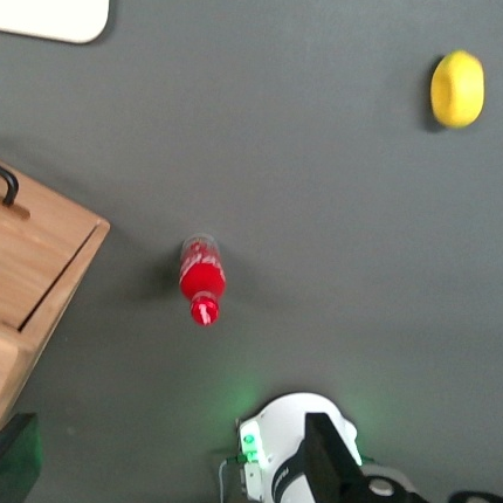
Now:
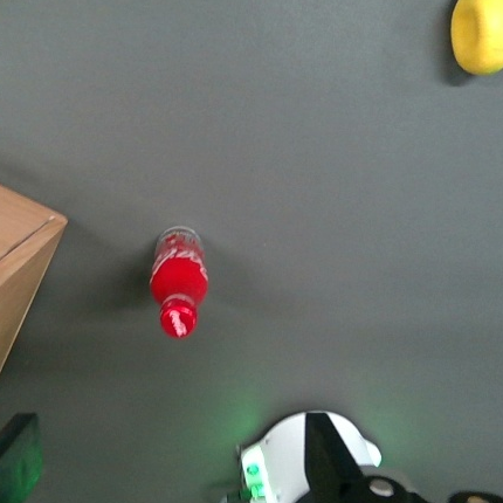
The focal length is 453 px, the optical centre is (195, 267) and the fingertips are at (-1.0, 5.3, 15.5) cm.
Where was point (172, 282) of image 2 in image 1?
[200, 282]
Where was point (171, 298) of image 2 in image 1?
[199, 294]
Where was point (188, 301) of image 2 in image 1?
[212, 297]
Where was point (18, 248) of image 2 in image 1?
[82, 249]
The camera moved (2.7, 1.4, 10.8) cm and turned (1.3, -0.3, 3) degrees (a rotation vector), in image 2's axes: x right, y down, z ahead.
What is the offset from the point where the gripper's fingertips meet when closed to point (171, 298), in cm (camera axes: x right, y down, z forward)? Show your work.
Match in image 1: (199, 294)
Lens distortion: small
Without the rotation = (199, 294) rotated by (-1.3, 0.3, -3) degrees = (203, 304)
Shift in x = 203 − 171 = 32 px
Pixels from centre = 203 − 195 = 8 px
Depth = (focal length × move right − pixels from centre × move ahead) ÷ shift = (453 × 2.7 − 8 × 10.8) ÷ 32 = (1223.1 − 86.4) ÷ 32 = 1136.7 ÷ 32 = 35.5 cm
Right of the camera = (x − centre x) × depth ÷ focal length = (171 − 195) × 35.5 ÷ 453 = -1.9 cm
Down from the camera = (y − centre y) × depth ÷ focal length = (298 − 267) × 35.5 ÷ 453 = 2.4 cm
From the fingertips = (right, down, depth) − fingertips = (-1.9, 2.4, 35.5) − (-1.0, 5.3, 15.5) = (-0.9, -2.9, 20.0) cm
Is that point where the fingertips would close? no
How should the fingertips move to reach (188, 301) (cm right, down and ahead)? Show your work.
Match in image 1: (212, 297)
Lens distortion: small
Without the rotation = (212, 297) rotated by (-1.3, 0.3, -3) degrees = (216, 306)
Shift in x = 216 − 188 = 28 px
Pixels from centre = 216 − 195 = 21 px
Depth = (focal length × move right − pixels from centre × move ahead) ÷ shift = (453 × 2.7 − 21 × 10.8) ÷ 28 = (1223.1 − 226.8) ÷ 28 = 996.3 ÷ 28 = 35.6 cm
Right of the camera = (x − centre x) × depth ÷ focal length = (188 − 195) × 35.6 ÷ 453 = -0.6 cm
Down from the camera = (y − centre y) × depth ÷ focal length = (301 − 267) × 35.6 ÷ 453 = 2.7 cm
From the fingertips = (right, down, depth) − fingertips = (-0.6, 2.7, 35.6) − (-1.0, 5.3, 15.5) = (0.4, -2.6, 20.1) cm
Is that point where the fingertips would close? no
